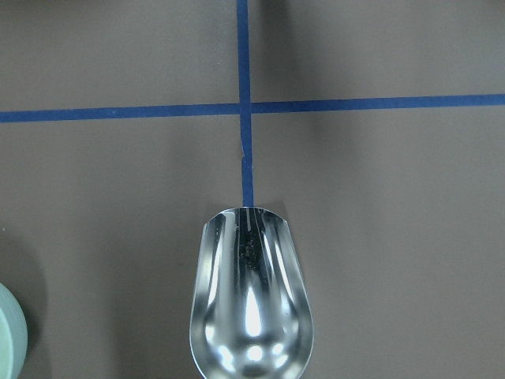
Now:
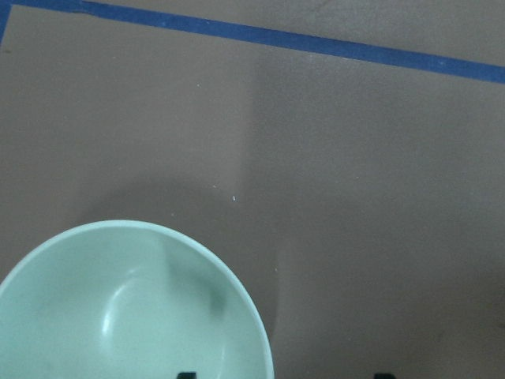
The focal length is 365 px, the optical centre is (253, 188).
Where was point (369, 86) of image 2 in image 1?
[71, 137]
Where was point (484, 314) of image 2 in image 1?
[166, 259]
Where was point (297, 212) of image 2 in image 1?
[44, 227]
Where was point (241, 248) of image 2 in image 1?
[14, 259]
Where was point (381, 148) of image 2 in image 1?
[86, 175]
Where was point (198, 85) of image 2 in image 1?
out of view
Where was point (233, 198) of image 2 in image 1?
[2, 229]
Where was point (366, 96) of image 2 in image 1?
[70, 144]
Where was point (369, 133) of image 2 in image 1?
[77, 167]
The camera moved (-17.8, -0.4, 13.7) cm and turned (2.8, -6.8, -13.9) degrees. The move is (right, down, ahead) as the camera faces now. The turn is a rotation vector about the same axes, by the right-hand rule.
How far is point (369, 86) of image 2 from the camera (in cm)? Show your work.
Match in image 1: (71, 137)
Lens distortion: small
Corrected for the turn = (71, 137) rotated by (-2.8, 6.8, 13.9) degrees = (137, 122)
Disparity in x = 137 - 369 = -232 px
Pixels from centre = 137 - 253 = -116 px
Depth = (focal length * move right - pixels from centre * move ahead) / disparity = (365 * (-17.8) - (-116) * 13.7) / (-232) = (-6497 - (-1589.2)) / (-232) = -4907.8 / (-232) = 21.2 cm
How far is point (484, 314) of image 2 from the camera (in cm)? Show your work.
Match in image 1: (166, 259)
Lens distortion: small
Corrected for the turn = (166, 259) rotated by (-2.8, 6.8, 13.9) degrees = (193, 258)
Disparity in x = 193 - 484 = -291 px
Pixels from centre = 193 - 253 = -60 px
Depth = (focal length * move right - pixels from centre * move ahead) / disparity = (365 * (-17.8) - (-60) * 13.7) / (-291) = (-6497 - (-822)) / (-291) = -5675 / (-291) = 19.5 cm
